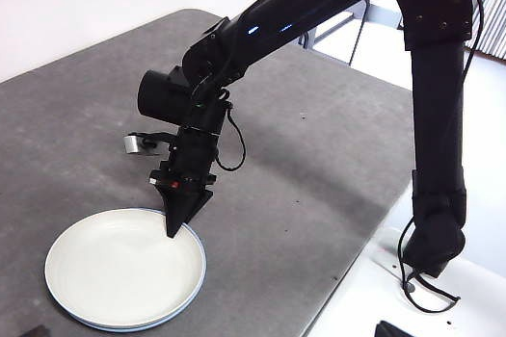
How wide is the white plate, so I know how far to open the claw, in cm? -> 20.8 cm
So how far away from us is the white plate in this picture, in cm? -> 59.1 cm
